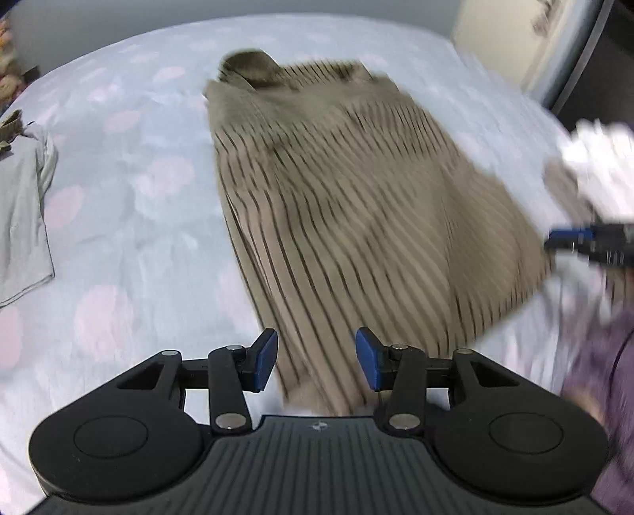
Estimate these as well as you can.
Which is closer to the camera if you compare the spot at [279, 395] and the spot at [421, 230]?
The spot at [279, 395].
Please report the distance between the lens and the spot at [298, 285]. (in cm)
22.3cm.
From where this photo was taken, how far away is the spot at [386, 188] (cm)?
28.3cm.
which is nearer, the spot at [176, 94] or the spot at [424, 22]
The spot at [176, 94].
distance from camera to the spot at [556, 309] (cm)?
27.3cm.
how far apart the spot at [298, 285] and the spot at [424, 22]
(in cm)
209.9cm.
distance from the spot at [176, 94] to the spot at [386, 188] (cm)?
35.5cm.
